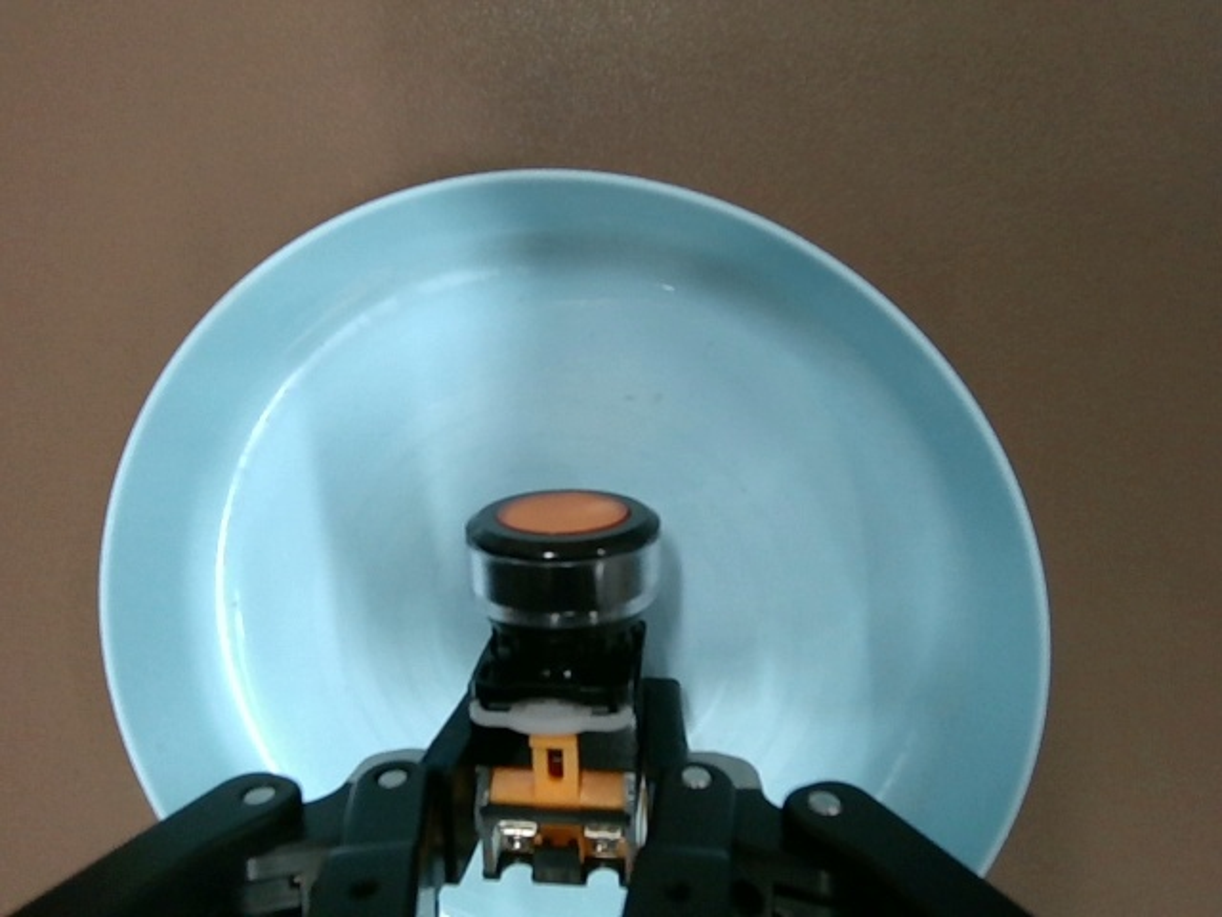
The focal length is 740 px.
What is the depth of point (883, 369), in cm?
13.3
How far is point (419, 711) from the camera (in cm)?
16.0
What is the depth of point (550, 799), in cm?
12.5
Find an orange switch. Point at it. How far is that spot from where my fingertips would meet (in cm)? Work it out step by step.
Where the fingertips would meet: at (570, 746), depth ≈ 16.4 cm
Orange switch: at (560, 608), depth ≈ 11.8 cm
Forward = object depth - fingertip depth = 11.8 - 16.4 = -4.6 cm
Right of the fingertips ≈ 0.1 cm
Down from the fingertips ≈ -4.0 cm
Distance = sqrt(forward^2 + right^2 + down^2) = sqrt((-4.6)^2 + 0.1^2 + (-4.0)^2) = 6.1 cm
